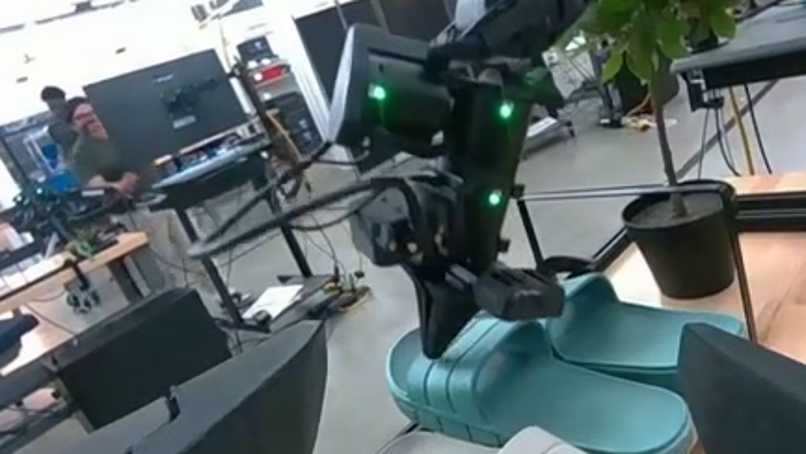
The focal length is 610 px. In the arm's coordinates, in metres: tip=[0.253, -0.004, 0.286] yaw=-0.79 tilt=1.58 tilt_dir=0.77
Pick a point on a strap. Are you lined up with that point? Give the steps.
Strap: at (492, 365)
Going straight down, the gripper lands: below the picture
Gap right in the picture ≈ -0.028 m
Gap up in the picture ≈ 0.312 m
Picture right, in the arm's axes = (cos(yaw), sin(yaw)) = (cos(-0.79), sin(-0.79)) = (0.704, -0.710)
Picture up, in the arm's axes = (-sin(yaw), cos(yaw)) = (0.710, 0.704)
Move = gap right × picture right + gap up × picture up = -0.028 × (0.704, -0.710) + 0.312 × (0.710, 0.704) = (0.202, 0.240) m
New position = tip + move = (0.253, -0.004) + (0.202, 0.240) = (0.455, 0.236) m
Distance to move = √(0.202² + 0.240²) = 0.314 m
Lined up (within 0.02 m)? 0.314 ≥ 0.02, so no
